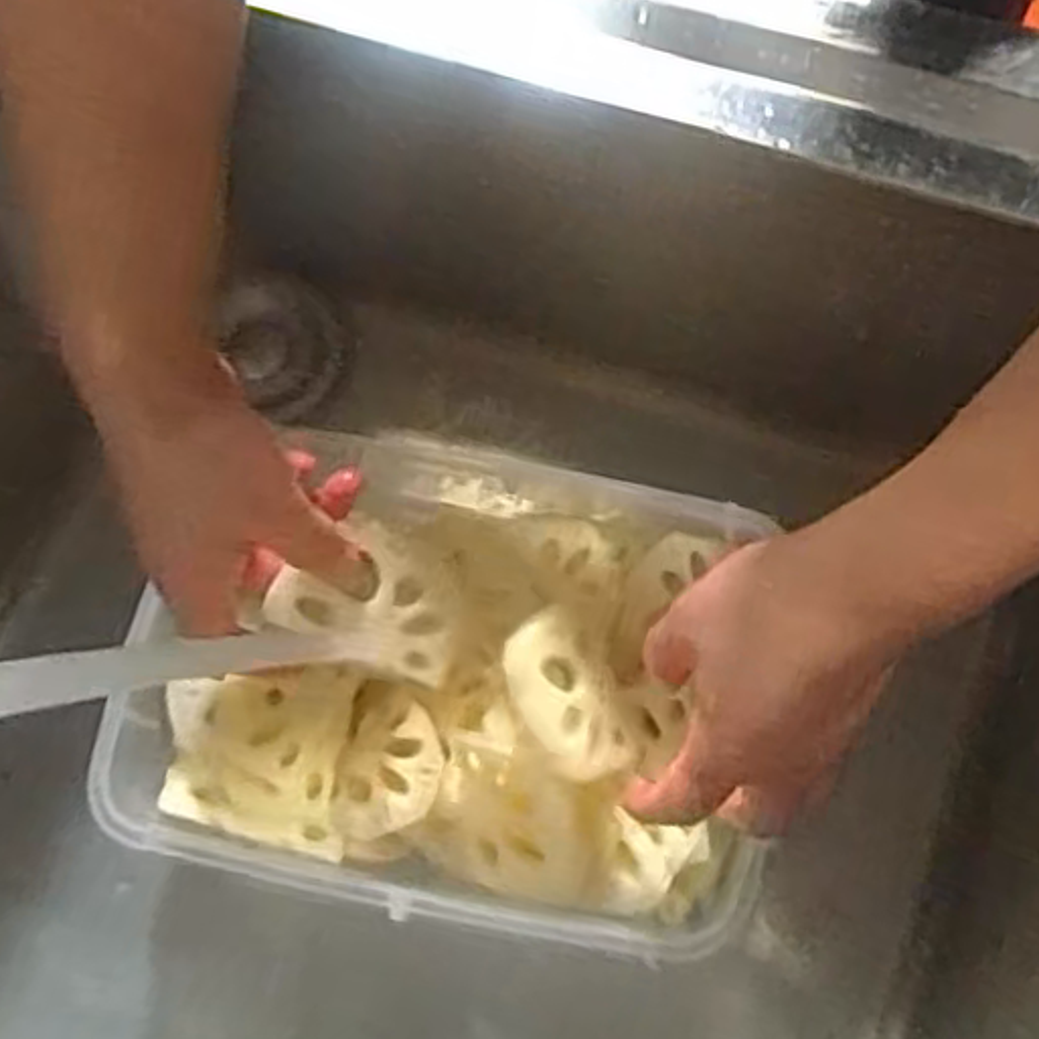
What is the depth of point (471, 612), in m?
0.454
